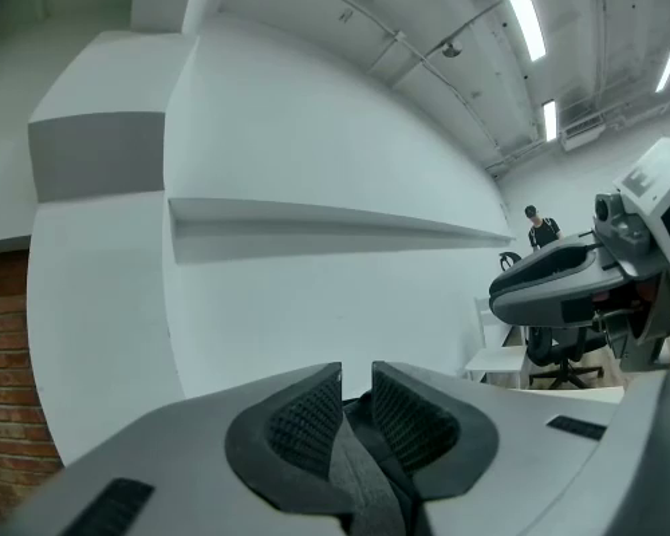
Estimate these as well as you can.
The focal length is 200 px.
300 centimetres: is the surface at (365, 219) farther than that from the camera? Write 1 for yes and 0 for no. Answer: 0
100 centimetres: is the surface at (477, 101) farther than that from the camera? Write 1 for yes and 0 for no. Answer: 1
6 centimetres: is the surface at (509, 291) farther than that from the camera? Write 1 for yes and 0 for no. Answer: 1
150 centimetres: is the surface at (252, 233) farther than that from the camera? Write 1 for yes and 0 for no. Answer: 0
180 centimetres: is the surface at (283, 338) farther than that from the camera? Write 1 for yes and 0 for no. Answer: 0
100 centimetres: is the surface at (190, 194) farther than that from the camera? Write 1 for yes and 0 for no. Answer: 0
